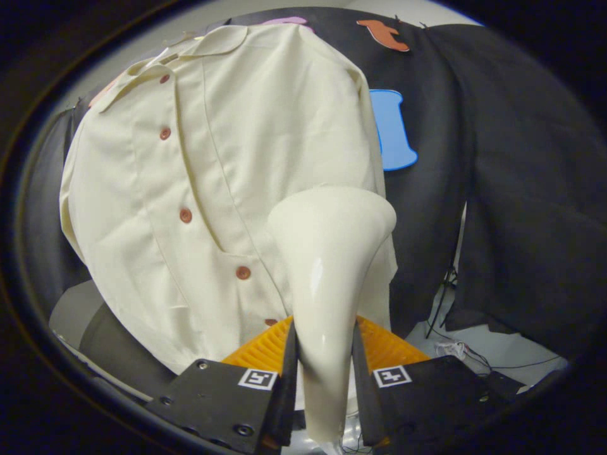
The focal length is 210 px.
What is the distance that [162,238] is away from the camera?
6.77 inches

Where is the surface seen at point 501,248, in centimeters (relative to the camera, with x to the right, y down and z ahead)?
(77.7, 8.7, 53.3)

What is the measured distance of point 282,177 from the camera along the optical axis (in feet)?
0.618

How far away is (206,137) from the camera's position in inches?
6.44

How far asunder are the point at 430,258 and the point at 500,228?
33.0 cm

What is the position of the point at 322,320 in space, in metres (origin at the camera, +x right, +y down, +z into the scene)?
(0.009, 0.061, 0.107)

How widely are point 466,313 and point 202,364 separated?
1292mm

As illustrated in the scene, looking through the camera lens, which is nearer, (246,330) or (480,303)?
(246,330)

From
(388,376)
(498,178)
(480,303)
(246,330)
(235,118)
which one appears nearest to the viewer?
(388,376)

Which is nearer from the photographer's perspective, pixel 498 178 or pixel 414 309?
pixel 498 178

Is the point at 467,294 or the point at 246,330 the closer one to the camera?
the point at 246,330

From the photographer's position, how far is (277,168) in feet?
0.608

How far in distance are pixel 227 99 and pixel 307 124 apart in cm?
9.0

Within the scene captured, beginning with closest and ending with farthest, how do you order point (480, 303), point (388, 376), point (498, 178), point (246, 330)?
point (388, 376), point (246, 330), point (498, 178), point (480, 303)

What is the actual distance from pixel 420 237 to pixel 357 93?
2.026 feet

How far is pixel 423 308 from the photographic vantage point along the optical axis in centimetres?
84.8

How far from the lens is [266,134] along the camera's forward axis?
0.175 meters

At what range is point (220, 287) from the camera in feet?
0.613

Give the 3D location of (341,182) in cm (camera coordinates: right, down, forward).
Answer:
(3.6, -5.0, 19.3)

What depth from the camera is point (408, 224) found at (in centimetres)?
62.0

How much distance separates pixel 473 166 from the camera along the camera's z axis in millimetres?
547

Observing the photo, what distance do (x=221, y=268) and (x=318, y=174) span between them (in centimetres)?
13.8

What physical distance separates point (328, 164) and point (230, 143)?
97 mm
